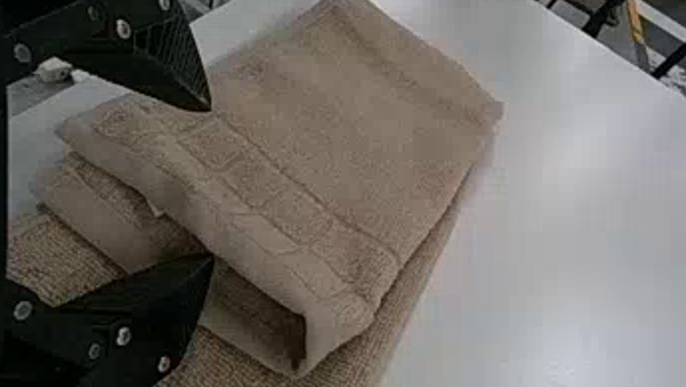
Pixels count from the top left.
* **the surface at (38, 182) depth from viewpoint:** 8.0 inches.
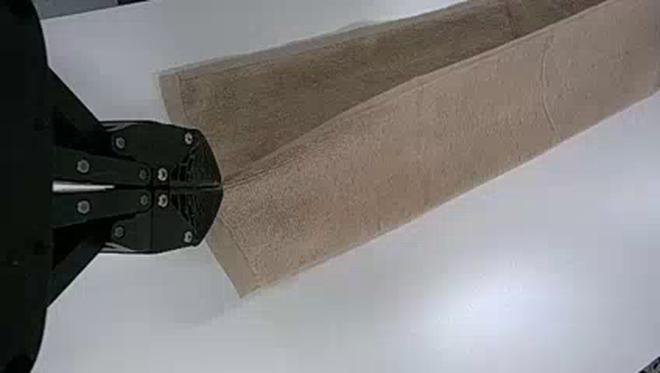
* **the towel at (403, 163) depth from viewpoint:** 13.2 inches.
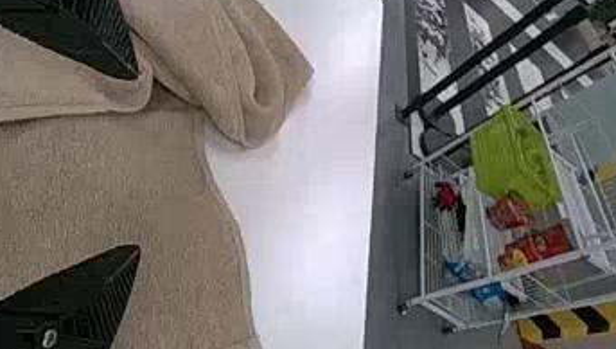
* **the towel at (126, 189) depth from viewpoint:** 10.7 inches.
